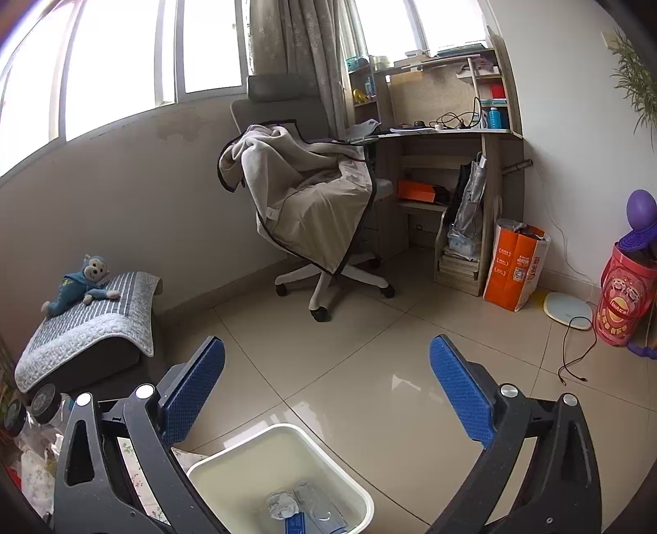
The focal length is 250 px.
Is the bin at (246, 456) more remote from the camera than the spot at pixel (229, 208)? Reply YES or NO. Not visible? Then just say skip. NO
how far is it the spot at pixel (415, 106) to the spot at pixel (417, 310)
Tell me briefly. Best guess: 46.2in.
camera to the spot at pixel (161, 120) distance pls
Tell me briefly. It's about 32.8in away.
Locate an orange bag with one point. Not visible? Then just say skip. (515, 267)
